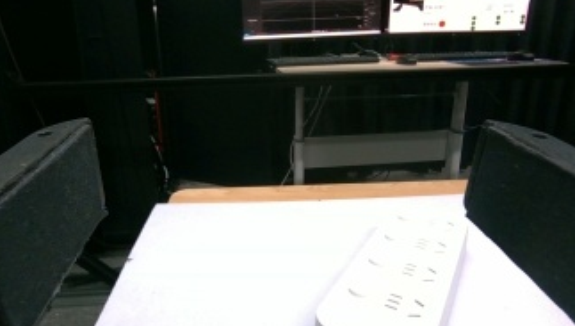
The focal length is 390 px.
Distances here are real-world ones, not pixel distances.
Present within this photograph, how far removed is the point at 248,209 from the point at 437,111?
2.289 metres

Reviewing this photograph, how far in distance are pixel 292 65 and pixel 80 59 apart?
0.791 m

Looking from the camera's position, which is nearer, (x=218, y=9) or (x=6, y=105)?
(x=6, y=105)

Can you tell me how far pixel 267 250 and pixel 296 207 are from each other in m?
0.105

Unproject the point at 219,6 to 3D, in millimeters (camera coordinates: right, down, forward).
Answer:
(-352, -810, 1949)

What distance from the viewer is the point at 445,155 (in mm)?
2020

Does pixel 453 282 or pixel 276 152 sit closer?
pixel 453 282

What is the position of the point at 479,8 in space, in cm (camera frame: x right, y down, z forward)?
(86.1, -69.9, 179.0)

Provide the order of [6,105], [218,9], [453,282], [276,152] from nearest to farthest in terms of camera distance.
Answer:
[453,282] → [6,105] → [218,9] → [276,152]

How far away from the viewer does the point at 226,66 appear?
2045 millimetres

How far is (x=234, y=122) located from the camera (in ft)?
6.916

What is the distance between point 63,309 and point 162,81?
0.901m

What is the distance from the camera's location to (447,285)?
28.1cm

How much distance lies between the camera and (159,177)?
1.759 metres

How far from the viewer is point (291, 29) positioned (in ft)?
5.696

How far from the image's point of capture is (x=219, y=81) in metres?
1.136

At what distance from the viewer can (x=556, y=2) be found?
2.320m

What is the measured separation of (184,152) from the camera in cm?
224.4

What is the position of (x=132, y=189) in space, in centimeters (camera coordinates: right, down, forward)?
(-65.9, 11.4, 159.4)

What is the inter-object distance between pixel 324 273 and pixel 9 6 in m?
1.297

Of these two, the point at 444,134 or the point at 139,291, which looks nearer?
the point at 139,291

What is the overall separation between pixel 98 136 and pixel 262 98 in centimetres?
85.6

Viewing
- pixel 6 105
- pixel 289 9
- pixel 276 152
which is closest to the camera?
pixel 6 105
